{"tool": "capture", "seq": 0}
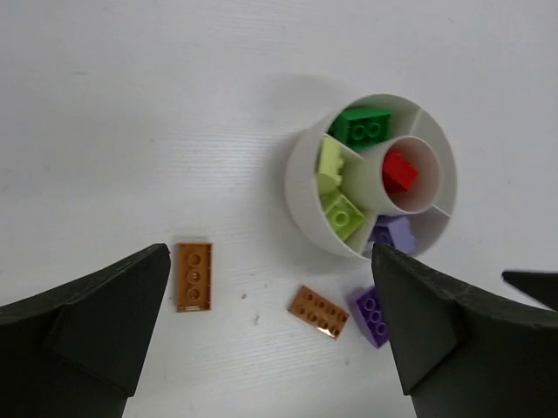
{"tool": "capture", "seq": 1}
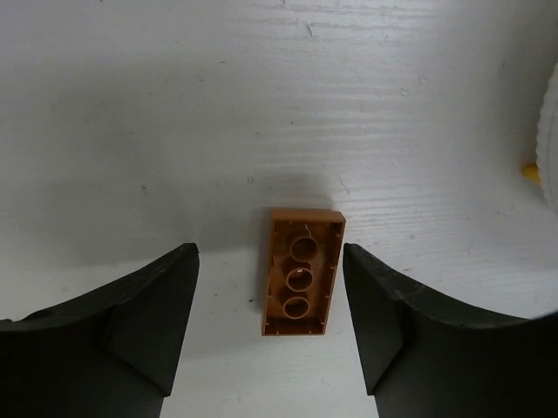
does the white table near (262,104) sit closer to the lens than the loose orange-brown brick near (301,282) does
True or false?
true
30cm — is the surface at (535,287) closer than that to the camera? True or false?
true
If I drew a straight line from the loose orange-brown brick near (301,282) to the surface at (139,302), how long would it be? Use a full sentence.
distance from the loose orange-brown brick near (301,282) to the surface at (139,302) is roughly 8.3cm
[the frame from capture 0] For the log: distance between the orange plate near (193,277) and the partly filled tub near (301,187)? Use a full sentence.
The partly filled tub near (301,187) lies at a distance from the orange plate near (193,277) of about 13.3cm.
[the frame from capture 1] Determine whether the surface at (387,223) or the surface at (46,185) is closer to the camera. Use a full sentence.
Out of the surface at (387,223) and the surface at (46,185), closest to the camera is the surface at (46,185).
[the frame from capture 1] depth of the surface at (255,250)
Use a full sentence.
Seen from the camera, the surface at (255,250) lies at a depth of 15.9cm.
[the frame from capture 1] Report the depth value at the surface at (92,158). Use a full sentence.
The estimated depth of the surface at (92,158) from the camera is 13.4cm.
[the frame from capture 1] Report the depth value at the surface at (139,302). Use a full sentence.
The estimated depth of the surface at (139,302) from the camera is 9.0cm.
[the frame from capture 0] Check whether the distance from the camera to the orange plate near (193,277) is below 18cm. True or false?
false
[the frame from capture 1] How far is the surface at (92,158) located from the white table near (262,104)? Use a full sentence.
The vector from the surface at (92,158) to the white table near (262,104) has a length of 7.0cm.
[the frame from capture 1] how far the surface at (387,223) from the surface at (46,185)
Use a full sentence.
In the real scene, the surface at (387,223) and the surface at (46,185) are separated by 14.8cm, point to point.
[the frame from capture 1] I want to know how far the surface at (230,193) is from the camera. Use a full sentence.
The distance from the camera to the surface at (230,193) comes out to 14.7cm.
